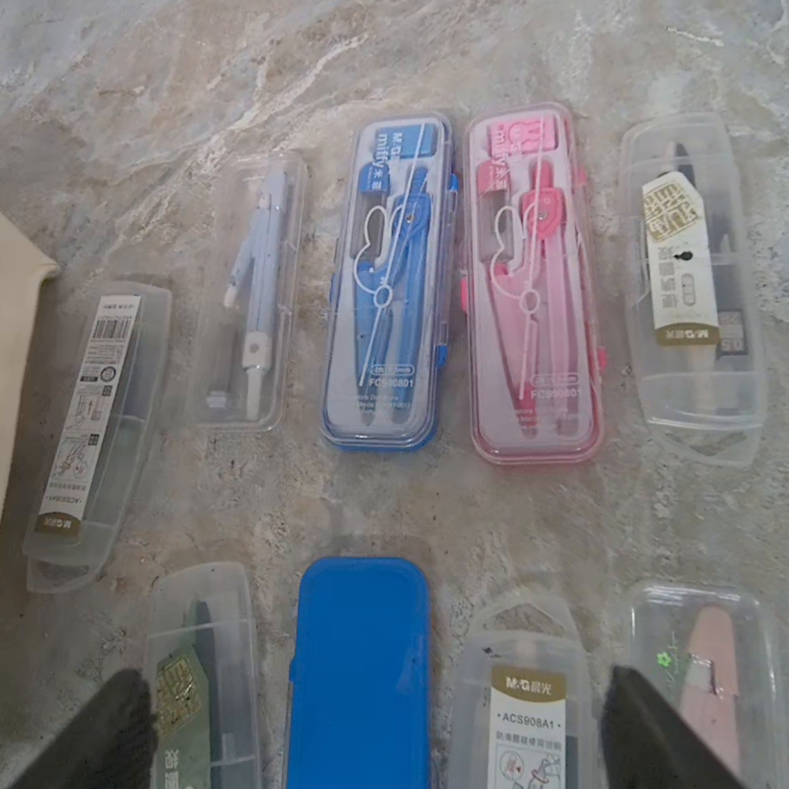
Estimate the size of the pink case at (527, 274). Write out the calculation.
True span ≈ 15.3 cm
Endpoints: (512, 111), (545, 462)
Span in the image = sqrt((545 - 512)^2 + (462 - 111)^2) = 353 px
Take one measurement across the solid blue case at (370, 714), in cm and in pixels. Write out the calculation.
True span ≈ 5.2 cm
Endpoints: (290, 714), (428, 714)
Span in the image = 428 - 290 = 138 px
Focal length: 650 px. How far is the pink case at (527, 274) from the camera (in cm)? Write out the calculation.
Distance from the camera = focal length * true span / span in the image = 650 * 15.3 / 353 = 28.2 cm
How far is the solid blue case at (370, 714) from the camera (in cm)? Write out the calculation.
Distance from the camera = focal length * true span / span in the image = 650 * 5.2 / 138 = 24.5 cm
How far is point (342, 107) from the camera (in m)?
0.356
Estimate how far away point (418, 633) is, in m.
0.237
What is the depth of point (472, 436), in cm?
26.7
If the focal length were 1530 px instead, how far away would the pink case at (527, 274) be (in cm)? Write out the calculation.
Distance from the camera = focal length * true span / span in the image = 1530 * 15.3 / 353 = 66.3 cm
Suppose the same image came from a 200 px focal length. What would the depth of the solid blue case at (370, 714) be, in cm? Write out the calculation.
Distance from the camera = focal length * true span / span in the image = 200 * 5.2 / 138 = 7.5 cm
